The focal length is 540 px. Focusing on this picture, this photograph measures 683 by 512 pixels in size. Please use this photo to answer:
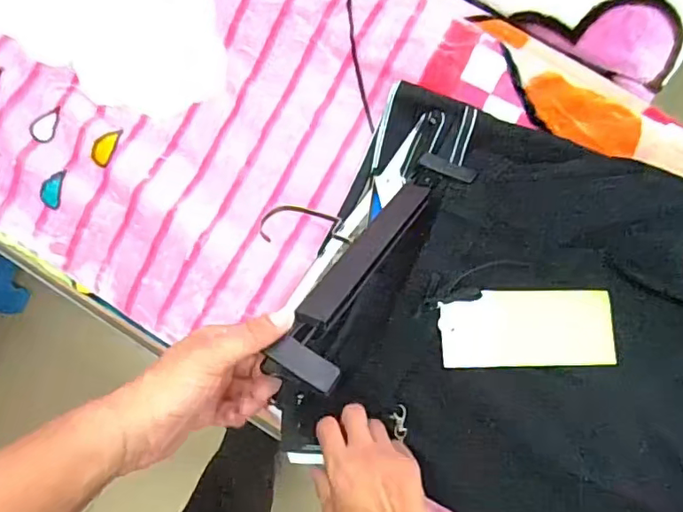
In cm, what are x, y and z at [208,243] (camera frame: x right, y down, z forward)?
(-14.9, -1.4, 61.0)

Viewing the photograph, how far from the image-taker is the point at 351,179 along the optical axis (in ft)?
1.98

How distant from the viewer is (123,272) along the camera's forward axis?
64.1 cm

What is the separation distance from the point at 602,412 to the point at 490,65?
376mm

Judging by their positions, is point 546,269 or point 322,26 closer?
point 546,269

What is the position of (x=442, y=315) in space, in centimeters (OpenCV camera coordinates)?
(9.8, 5.8, 52.4)

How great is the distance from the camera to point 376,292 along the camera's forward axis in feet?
1.76

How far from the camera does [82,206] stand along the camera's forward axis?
0.63 m

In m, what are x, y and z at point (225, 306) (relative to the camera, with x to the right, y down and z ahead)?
(-0.130, 0.057, 0.611)

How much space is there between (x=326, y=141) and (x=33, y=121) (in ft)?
1.10

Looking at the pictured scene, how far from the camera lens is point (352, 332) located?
21.20 inches

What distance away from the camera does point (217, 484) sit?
83.9 cm

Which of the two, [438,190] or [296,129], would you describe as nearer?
[438,190]

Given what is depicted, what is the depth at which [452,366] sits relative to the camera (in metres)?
0.51

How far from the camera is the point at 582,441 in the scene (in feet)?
1.78

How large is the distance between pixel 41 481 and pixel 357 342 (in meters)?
0.30

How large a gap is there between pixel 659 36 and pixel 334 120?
37.1 cm

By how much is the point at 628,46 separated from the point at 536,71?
0.423 feet

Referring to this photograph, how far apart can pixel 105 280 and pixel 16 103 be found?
22.3 centimetres

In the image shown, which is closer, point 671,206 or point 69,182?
point 671,206

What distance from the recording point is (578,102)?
564 millimetres
